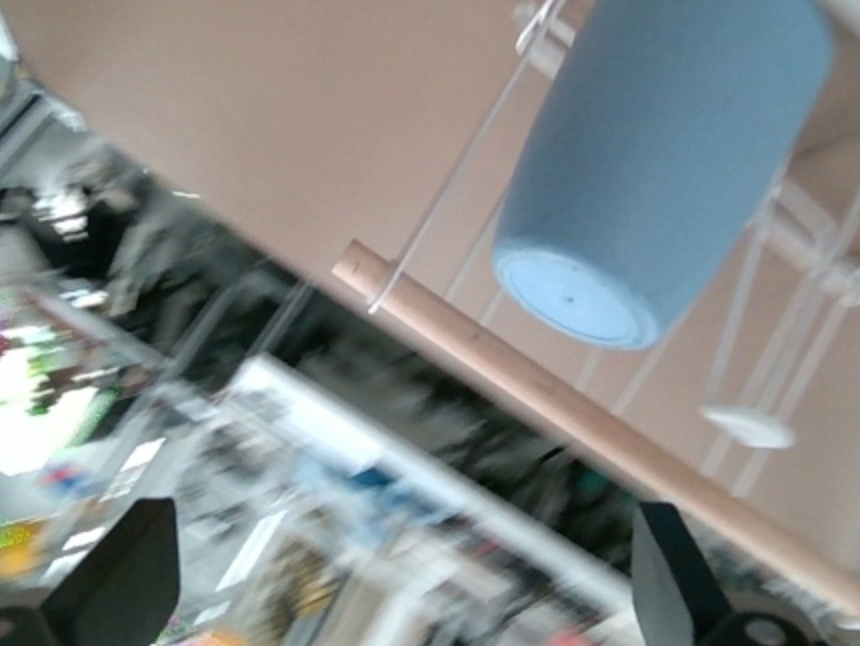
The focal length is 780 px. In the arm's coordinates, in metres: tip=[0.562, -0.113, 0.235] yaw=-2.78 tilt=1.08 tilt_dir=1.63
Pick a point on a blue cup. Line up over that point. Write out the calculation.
Blue cup: at (665, 143)
Where the gripper would land: (575, 238)
Error right in the image ≈ 0.010 m
Error up in the image ≈ 0.008 m
Image right, in the arm's axes = (cos(yaw), sin(yaw)) = (cos(-2.78), sin(-2.78)) = (-0.935, -0.354)
Image up, in the arm's axes = (-sin(yaw), cos(yaw)) = (0.354, -0.935)
Move = error right · image right + error up · image up = 0.010 · (-0.935, -0.354) + 0.008 · (0.354, -0.935) = (-0.007, -0.011) m
Goal = tip + move = (0.562, -0.113) + (-0.007, -0.011) = (0.555, -0.124) m
Distance to move = √((-0.007)² + (-0.011)²) = 0.013 m
Lined up to begin with (within 0.02 m)? 0.013 < 0.02, so yes
